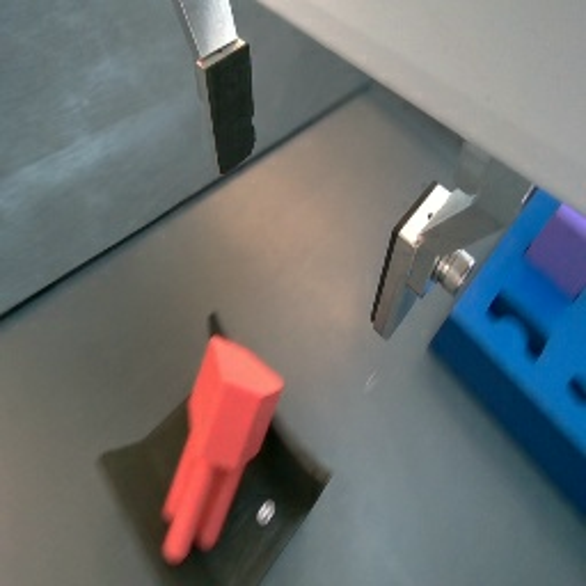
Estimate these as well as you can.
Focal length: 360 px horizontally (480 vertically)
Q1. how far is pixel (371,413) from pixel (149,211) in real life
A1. Straight line: 27.4 centimeters.

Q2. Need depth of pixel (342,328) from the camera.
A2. That's 35.9 centimeters.

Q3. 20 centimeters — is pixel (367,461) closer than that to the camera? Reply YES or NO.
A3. NO

